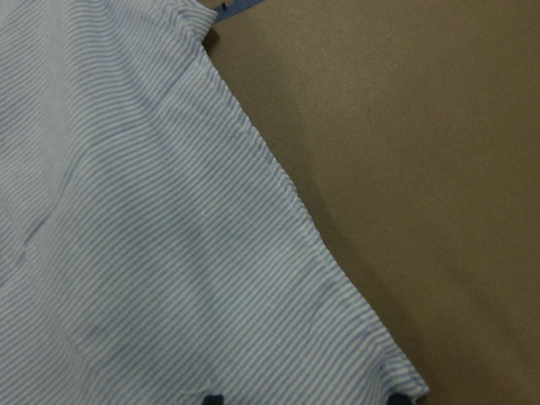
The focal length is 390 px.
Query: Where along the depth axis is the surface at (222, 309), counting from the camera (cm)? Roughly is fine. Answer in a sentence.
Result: In this image, the depth of the surface at (222, 309) is roughly 15 centimeters.
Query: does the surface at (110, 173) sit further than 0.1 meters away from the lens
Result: Yep
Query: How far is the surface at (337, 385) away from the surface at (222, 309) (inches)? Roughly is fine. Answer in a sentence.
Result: The estimated distance from the surface at (222, 309) to the surface at (337, 385) is 2 inches.
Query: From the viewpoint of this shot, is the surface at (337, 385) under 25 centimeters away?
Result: Yep
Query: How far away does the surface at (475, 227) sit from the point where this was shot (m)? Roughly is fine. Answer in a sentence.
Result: Measured from the camera, the surface at (475, 227) is 0.16 meters away.
